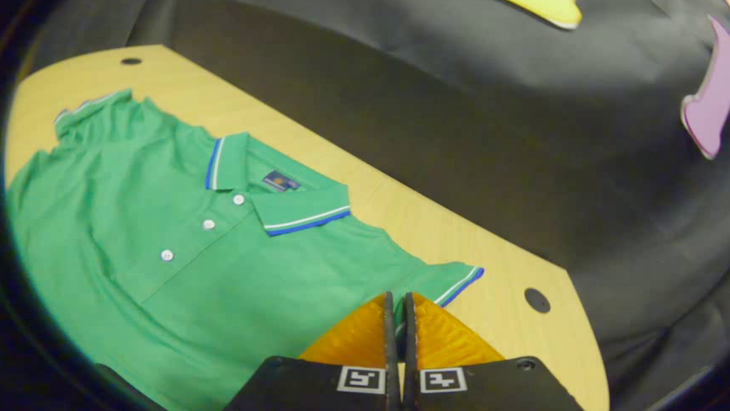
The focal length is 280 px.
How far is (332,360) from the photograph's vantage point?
85mm

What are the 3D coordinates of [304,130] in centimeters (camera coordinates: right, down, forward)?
(-10.5, -13.8, 42.8)

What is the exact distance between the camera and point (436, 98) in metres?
0.328

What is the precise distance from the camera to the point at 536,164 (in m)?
0.327

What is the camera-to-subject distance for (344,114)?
0.395 meters

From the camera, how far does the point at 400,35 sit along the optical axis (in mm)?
293

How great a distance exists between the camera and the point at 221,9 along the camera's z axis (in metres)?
0.332

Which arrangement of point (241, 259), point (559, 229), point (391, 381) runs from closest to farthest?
point (391, 381)
point (241, 259)
point (559, 229)

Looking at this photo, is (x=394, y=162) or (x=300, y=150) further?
(x=394, y=162)

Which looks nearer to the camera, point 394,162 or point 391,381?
point 391,381

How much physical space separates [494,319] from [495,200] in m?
0.218

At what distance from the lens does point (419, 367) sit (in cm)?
7.8

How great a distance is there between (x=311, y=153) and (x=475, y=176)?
25.0cm

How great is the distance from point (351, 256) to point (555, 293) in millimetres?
354

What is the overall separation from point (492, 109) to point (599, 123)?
0.541ft

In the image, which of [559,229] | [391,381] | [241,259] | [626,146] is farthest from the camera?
[559,229]

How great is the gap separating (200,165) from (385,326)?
0.248m

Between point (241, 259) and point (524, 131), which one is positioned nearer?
point (241, 259)

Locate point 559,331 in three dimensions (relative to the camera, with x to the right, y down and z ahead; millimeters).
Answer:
(261, 216, 266)

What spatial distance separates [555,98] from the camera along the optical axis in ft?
0.855

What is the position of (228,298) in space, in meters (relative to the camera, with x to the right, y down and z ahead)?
(-0.099, 0.077, 0.164)

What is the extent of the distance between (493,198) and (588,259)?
26.5 cm

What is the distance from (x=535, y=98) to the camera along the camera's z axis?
27.2 centimetres
